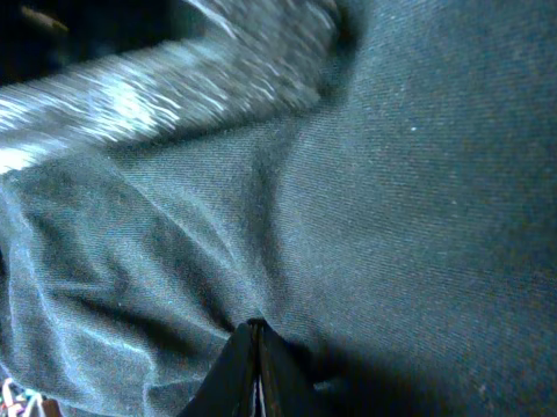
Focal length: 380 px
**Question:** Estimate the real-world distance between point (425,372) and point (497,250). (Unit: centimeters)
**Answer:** Estimated: 2.8 centimeters.

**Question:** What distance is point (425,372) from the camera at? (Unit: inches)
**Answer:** That's 2.9 inches.

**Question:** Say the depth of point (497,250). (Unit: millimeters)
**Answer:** 64 millimeters from the camera.

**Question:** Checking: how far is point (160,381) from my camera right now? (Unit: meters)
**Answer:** Roughly 0.112 meters from the viewpoint.

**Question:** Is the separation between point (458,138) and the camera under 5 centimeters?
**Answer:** no

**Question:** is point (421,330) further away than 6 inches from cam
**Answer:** no

